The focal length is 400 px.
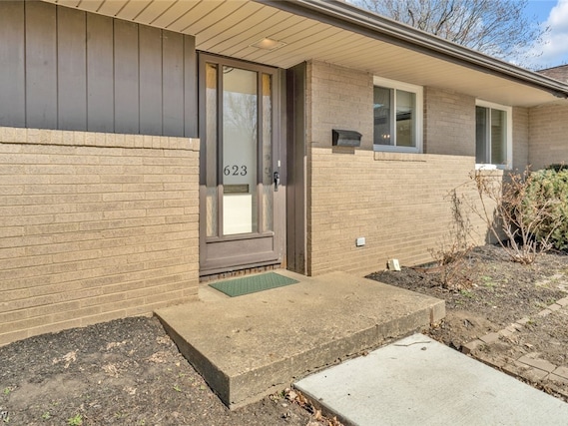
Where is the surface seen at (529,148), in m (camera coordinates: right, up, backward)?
(5.24, 1.38, -8.67)

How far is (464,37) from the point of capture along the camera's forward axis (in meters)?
17.3

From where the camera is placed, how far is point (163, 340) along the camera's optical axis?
2.99 meters

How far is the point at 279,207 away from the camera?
4.87m

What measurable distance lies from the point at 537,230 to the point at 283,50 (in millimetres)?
5355

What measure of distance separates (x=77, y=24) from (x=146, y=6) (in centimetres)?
58

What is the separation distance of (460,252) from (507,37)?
1621 centimetres

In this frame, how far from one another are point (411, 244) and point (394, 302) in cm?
238

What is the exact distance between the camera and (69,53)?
3125 millimetres

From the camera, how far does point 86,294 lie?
10.2ft

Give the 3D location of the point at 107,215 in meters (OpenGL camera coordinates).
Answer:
(-1.44, -0.02, -3.20)

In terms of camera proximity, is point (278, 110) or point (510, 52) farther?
point (510, 52)

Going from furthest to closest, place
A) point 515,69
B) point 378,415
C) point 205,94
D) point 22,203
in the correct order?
point 515,69, point 205,94, point 22,203, point 378,415

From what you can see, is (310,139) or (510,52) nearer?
(310,139)

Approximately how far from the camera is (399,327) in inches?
131

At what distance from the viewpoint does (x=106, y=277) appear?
3.21 meters

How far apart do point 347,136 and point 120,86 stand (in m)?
2.63

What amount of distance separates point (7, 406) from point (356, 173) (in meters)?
4.15

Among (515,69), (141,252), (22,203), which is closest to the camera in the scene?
(22,203)

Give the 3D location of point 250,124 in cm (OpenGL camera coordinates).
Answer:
(-40, 104, -463)

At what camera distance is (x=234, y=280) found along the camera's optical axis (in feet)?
14.4

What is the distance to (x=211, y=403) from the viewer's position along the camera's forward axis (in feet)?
7.62

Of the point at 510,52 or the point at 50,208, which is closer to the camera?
the point at 50,208
